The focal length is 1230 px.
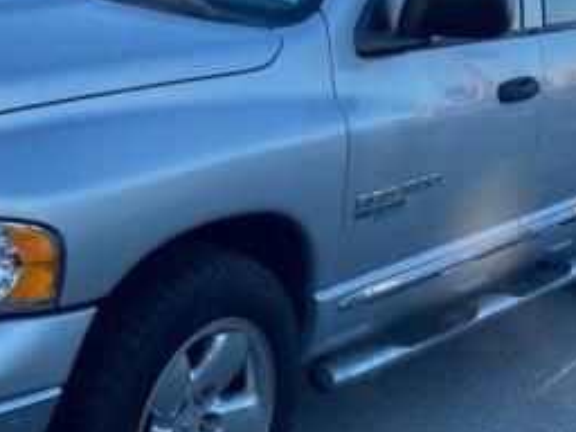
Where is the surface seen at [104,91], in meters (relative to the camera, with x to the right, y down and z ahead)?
(-0.42, -0.28, 2.78)

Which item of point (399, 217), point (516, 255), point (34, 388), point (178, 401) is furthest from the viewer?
point (516, 255)

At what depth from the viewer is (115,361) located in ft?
8.90

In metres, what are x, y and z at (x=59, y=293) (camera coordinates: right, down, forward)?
(-0.48, 0.16, 2.54)

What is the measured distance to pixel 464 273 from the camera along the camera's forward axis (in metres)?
4.17

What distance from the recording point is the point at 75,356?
8.54ft

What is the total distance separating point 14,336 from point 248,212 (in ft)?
2.59

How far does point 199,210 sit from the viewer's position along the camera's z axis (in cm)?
287

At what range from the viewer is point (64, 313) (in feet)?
8.39

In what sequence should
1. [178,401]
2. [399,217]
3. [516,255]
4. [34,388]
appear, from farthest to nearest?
[516,255] > [399,217] > [178,401] > [34,388]

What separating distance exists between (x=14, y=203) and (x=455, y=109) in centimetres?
177

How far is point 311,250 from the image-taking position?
336cm

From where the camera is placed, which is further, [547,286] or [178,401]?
[547,286]

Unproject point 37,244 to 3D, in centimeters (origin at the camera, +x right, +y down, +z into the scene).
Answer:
(-51, 6, 248)

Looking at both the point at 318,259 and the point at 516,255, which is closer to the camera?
the point at 318,259

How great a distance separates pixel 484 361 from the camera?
521cm

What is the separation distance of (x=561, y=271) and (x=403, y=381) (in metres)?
0.77

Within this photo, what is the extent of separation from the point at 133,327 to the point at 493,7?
1531 millimetres

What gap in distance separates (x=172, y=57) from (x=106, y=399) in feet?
2.80

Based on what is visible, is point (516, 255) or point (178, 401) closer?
point (178, 401)

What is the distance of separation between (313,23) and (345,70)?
156mm

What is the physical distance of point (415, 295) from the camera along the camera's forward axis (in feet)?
12.9

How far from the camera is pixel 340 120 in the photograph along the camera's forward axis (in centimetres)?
334
